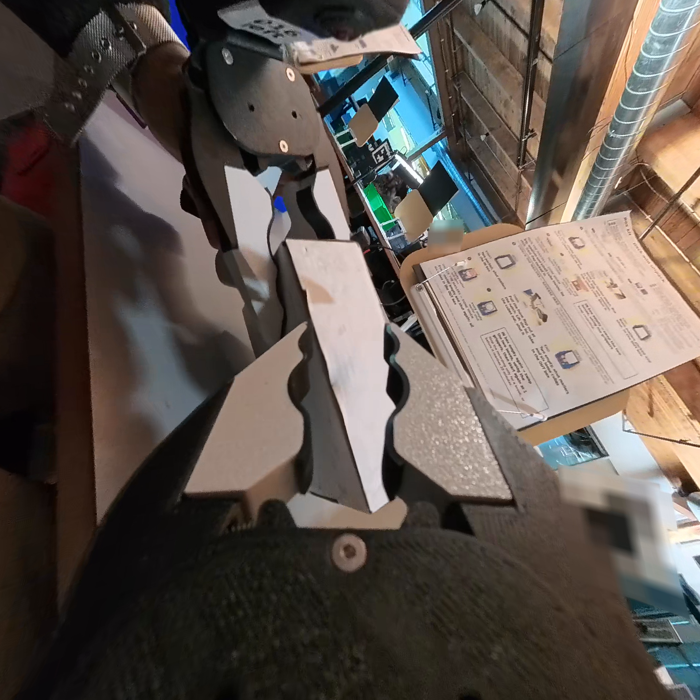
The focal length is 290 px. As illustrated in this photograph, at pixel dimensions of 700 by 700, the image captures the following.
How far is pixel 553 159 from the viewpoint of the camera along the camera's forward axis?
10.315 ft

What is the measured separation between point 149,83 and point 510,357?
0.461 meters

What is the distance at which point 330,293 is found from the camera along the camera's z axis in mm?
168

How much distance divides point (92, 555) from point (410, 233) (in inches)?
93.31

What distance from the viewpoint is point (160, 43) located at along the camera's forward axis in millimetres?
172

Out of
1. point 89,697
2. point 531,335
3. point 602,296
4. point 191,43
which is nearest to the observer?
point 89,697

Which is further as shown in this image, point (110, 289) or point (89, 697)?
point (110, 289)

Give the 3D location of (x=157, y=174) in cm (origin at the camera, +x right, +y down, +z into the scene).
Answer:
(-16.9, -15.4, 25.8)

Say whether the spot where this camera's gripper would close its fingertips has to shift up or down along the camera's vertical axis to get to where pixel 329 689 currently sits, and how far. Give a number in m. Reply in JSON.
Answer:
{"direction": "down", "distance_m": 0.057}

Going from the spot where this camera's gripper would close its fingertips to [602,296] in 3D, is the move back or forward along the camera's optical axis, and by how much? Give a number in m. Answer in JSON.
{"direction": "forward", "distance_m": 0.315}

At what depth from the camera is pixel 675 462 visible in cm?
488.3

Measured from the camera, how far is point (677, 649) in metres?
3.958

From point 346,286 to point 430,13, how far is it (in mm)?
1849

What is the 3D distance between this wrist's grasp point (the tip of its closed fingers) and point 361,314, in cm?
2.5

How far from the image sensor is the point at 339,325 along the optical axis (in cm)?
16.5

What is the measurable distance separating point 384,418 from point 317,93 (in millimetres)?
4688

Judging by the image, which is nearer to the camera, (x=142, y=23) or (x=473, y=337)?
(x=142, y=23)

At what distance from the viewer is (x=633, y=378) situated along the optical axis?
0.416 metres

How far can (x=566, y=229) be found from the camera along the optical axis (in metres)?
0.514

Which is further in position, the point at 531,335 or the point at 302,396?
the point at 531,335

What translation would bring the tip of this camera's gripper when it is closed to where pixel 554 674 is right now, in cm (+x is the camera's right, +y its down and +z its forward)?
(2.7, 5.7, -11.4)

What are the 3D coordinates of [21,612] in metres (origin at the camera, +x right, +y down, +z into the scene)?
(-0.168, 0.134, 0.150)

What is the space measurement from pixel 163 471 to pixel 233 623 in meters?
0.037

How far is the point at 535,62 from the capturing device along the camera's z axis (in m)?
3.549

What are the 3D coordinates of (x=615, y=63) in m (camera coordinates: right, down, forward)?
(2.124, -2.290, 2.349)

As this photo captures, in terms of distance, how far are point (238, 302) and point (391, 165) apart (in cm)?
237.8

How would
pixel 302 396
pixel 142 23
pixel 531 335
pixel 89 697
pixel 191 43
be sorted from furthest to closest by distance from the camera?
1. pixel 531 335
2. pixel 142 23
3. pixel 191 43
4. pixel 302 396
5. pixel 89 697
